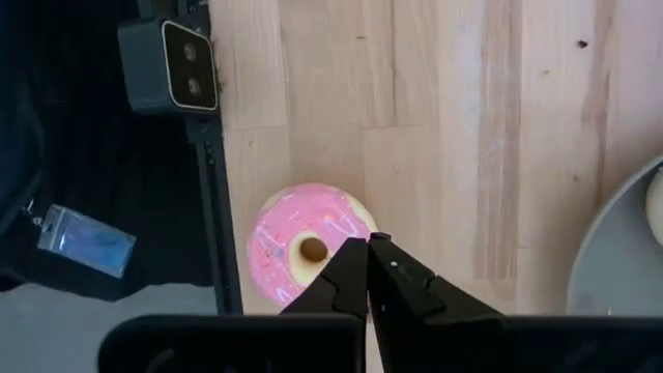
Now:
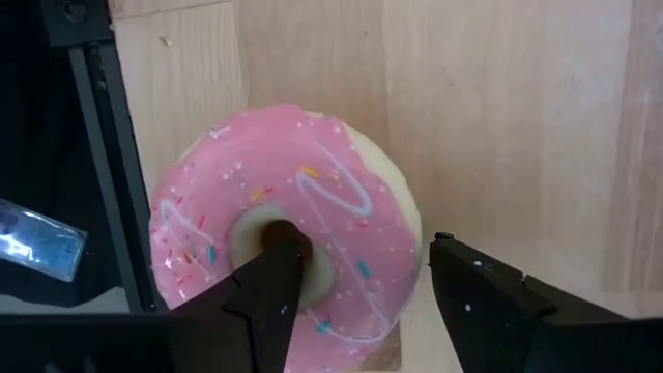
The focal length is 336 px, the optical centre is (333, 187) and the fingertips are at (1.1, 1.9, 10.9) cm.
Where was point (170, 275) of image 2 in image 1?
[259, 263]
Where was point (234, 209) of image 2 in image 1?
[293, 232]
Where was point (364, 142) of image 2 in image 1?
[354, 202]
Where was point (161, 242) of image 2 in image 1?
[255, 247]
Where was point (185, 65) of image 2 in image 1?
[261, 156]
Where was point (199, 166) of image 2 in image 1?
[277, 212]
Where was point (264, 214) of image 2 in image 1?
[307, 235]
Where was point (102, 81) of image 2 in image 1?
[211, 160]
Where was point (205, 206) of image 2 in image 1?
[279, 230]
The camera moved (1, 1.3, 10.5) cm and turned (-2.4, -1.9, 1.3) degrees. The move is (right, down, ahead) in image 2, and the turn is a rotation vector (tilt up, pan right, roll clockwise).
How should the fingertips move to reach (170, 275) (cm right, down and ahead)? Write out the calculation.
Same point in image 1: (259, 263)
Lens distortion: small
With the camera's turn undone = (259, 263) rotated by (2.4, 1.9, -1.3) degrees = (273, 249)
Parallax in x = 273 − 170 = 103 px
Pixels from centre = 273 − 333 = -60 px
Depth = (focal length × move right − pixels from centre × move ahead) ÷ parallax = (336 × 1 − (-60) × 10.5) ÷ 103 = (336 − (-630)) ÷ 103 = 966 ÷ 103 = 9.4 cm
Right of the camera = (x − centre x) × depth ÷ focal length = (170 − 333) × 9.4 ÷ 336 = -4.6 cm
Down from the camera = (y − centre y) × depth ÷ focal length = (275 − 187) × 9.4 ÷ 336 = 2.5 cm
From the fingertips = (right, down, depth) − fingertips = (-4.6, 2.5, 9.4) − (1.1, 1.9, 10.9) = (-5.7, 0.6, -1.5) cm
Would closing now pinch that exact spot? no
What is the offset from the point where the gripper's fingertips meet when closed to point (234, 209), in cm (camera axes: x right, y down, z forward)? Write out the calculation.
Same point in image 1: (293, 232)
Lens distortion: small
With the camera's turn undone = (293, 232) rotated by (2.4, 1.9, -1.3) degrees = (305, 218)
Parallax in x = 305 − 234 = 71 px
Pixels from centre = 305 − 333 = -28 px
Depth = (focal length × move right − pixels from centre × move ahead) ÷ parallax = (336 × 1 − (-28) × 10.5) ÷ 71 = (336 − (-294)) ÷ 71 = 630 ÷ 71 = 8.9 cm
Right of the camera = (x − centre x) × depth ÷ focal length = (234 − 333) × 8.9 ÷ 336 = -2.6 cm
Down from the camera = (y − centre y) × depth ÷ focal length = (209 − 187) × 8.9 ÷ 336 = 0.6 cm
From the fingertips = (right, down, depth) − fingertips = (-2.6, 0.6, 8.9) − (1.1, 1.9, 10.9) = (-3.7, -1.3, -2.0) cm
Would closing now pinch that exact spot? no
